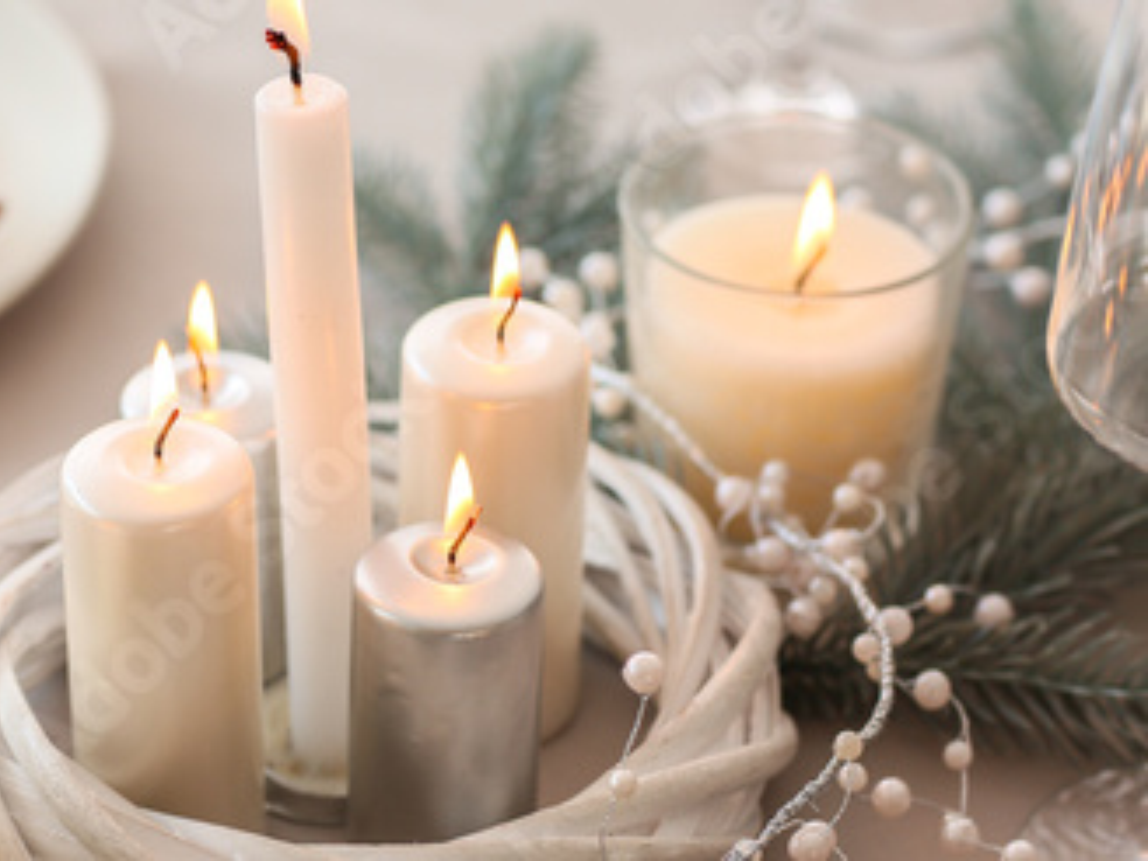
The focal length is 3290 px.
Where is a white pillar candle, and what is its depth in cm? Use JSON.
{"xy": [505, 442], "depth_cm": 72.4}
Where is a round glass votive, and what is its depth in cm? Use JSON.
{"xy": [796, 306], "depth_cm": 81.6}
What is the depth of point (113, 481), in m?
0.688
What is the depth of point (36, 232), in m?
0.919
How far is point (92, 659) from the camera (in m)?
0.706
